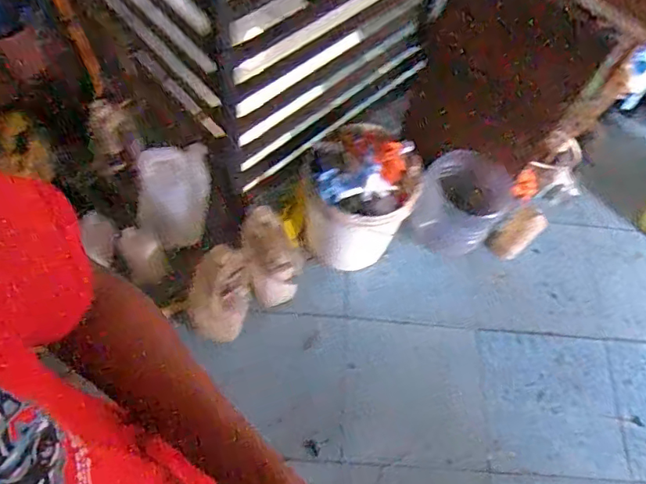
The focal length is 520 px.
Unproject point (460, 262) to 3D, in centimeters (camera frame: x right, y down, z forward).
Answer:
(42.2, 6.3, 161.6)

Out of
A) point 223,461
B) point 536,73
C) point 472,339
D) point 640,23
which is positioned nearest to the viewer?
point 223,461

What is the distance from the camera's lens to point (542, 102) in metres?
1.443

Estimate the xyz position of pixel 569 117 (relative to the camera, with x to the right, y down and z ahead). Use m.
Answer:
(0.657, -0.331, 1.409)

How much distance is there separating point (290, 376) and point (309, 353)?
3.47 inches

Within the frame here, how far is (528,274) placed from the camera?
1.637m

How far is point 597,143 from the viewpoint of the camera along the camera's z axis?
6.640 feet

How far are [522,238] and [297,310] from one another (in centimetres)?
70.2

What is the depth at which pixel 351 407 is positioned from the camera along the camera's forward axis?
5.085 ft

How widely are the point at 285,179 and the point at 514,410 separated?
926 millimetres

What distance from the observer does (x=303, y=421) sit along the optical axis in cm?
154.5

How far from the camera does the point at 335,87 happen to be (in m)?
1.353

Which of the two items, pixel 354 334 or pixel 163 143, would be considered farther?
pixel 354 334

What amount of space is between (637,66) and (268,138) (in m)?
1.043

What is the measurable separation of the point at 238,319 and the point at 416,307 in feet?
1.847

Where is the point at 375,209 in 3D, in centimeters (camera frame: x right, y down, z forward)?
(13.5, -8.3, 136.2)

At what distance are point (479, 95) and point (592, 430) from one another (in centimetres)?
99.6

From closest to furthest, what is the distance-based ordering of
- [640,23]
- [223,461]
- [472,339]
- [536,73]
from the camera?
[223,461] → [640,23] → [536,73] → [472,339]

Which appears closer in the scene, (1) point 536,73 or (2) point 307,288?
(1) point 536,73

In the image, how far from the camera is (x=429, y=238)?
1.643 m

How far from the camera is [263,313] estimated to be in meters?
1.597

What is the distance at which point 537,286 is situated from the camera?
5.357ft

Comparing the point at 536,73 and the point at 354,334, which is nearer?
the point at 536,73
